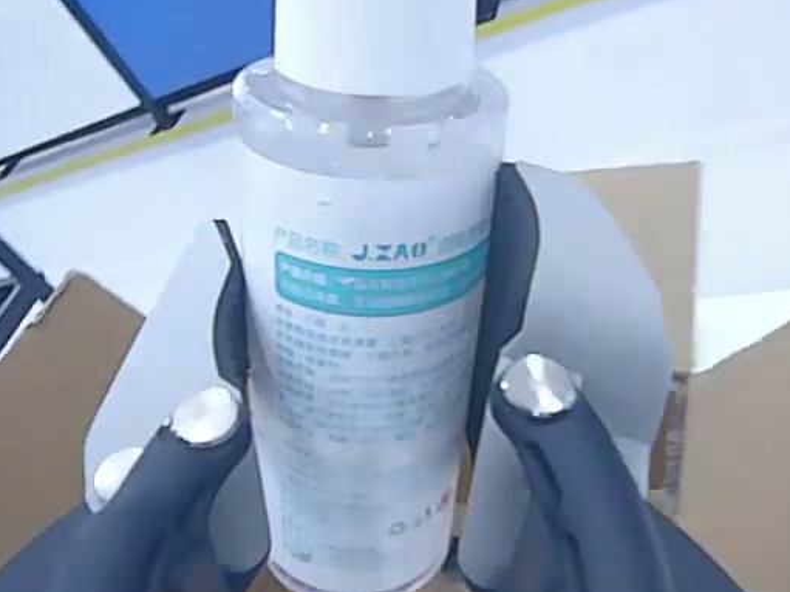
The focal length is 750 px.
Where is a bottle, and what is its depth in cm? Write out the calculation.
Pixel: (371, 127)
Edges: (246, 151), (501, 145)
Span in the image = √((501 - 246)² + (151 - 145)²) = 255 px
Real span ≈ 3.3 cm
Depth = focal length · real span / span in the image = 750 · 3.3 / 255 = 9.7 cm
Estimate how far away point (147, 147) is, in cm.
304.7
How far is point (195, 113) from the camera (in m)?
3.09
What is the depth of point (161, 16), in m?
2.92
